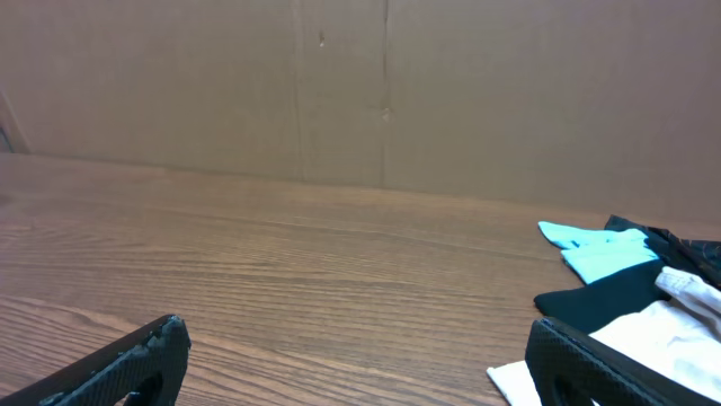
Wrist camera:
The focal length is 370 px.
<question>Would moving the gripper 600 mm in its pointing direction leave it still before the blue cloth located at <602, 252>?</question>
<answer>No</answer>
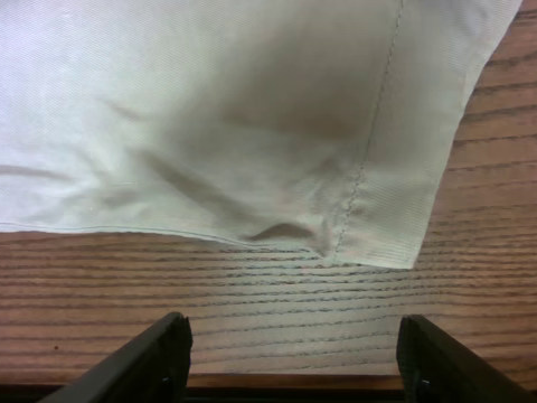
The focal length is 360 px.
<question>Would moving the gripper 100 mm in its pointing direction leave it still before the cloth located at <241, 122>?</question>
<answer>No</answer>
